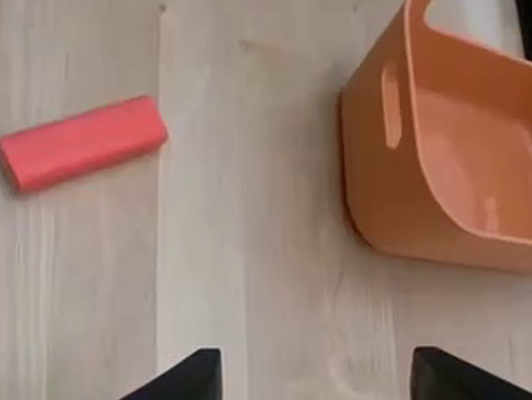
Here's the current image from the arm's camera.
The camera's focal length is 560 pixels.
**Question:** Does the right side of the frame lie nearer to the orange bin at pixel x=508, y=176 than the left side does?
a: yes b: no
**Answer:** a: yes

**Question:** If the robot turns its camera a little to the right, does the red block at pixel x=79, y=145 move toward the middle of the view?
a: yes b: no
**Answer:** b: no

**Question:** Suppose the red block at pixel x=79, y=145 gets flicked horizontally so it crosses the whole picture before leaving. Does it go right or left?
a: right b: left
**Answer:** a: right

